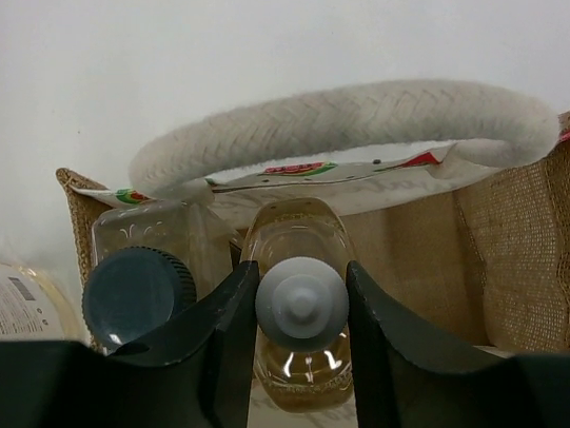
What distance separates the spot at pixel (460,116) from the spot at pixel (258,128)? Measure in centimeters. A rough figure will do. Just the number.
3

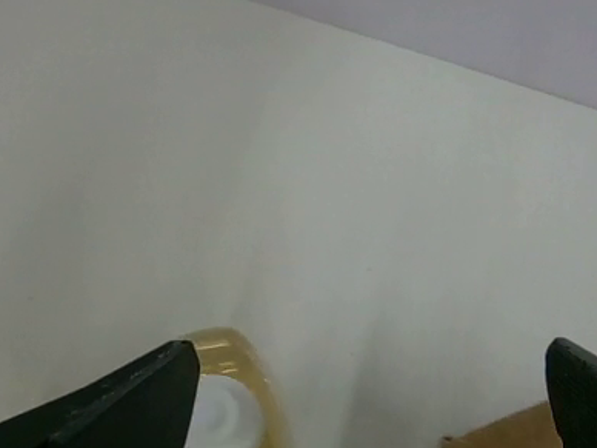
What distance separates the spot at pixel (350,293) from the spot at pixel (490,264)? Measure in centimeters. A rough figure will do. Just the number.
10

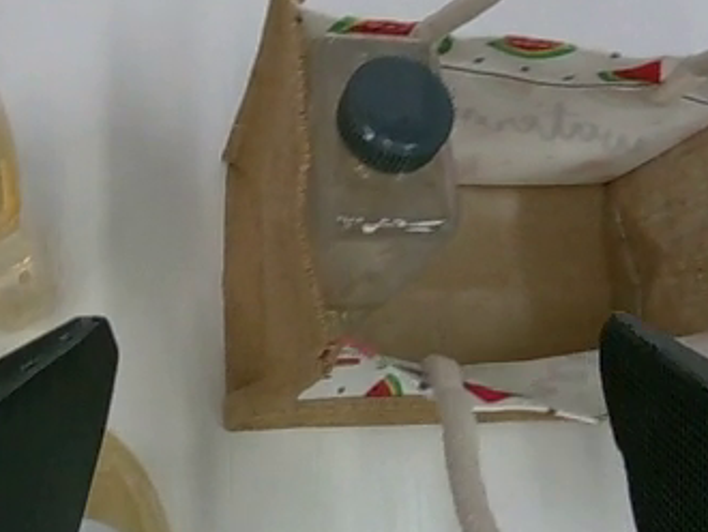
What distance separates the spot at pixel (91,84) from the spot at pixel (500,352)? Measure in centimeters. A rough figure will do. Just the number.
25

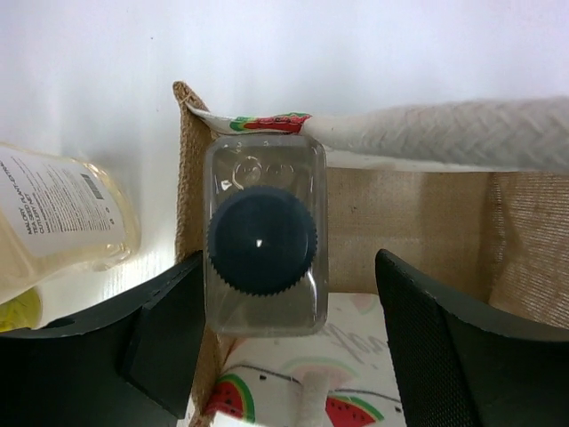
What distance separates the spot at pixel (337,380) from the spot at pixel (165,250)? Measure in centimeters. A rough figure will do. Just the number.
18

